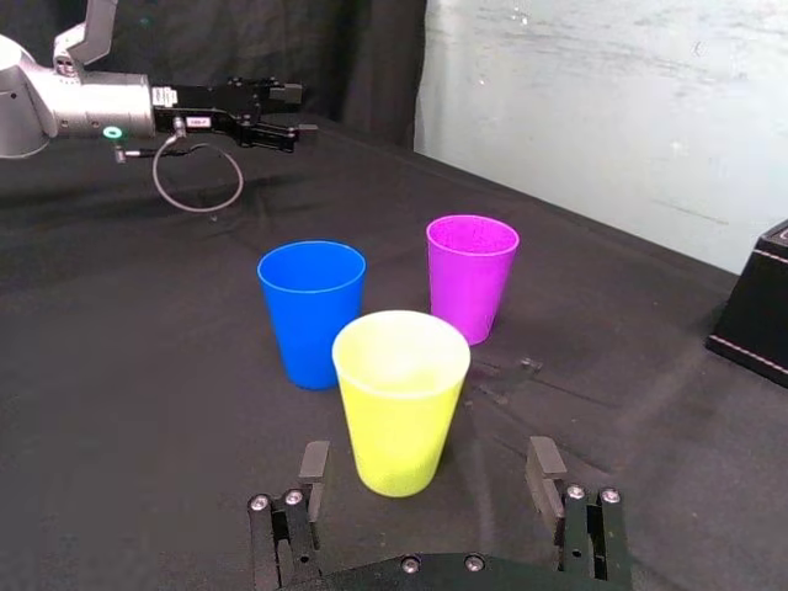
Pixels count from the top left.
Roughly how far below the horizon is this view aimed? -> 33 deg
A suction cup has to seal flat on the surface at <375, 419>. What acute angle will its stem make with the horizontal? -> 8 deg
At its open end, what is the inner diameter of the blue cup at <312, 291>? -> 0.061 meters
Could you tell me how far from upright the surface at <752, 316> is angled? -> 1 deg
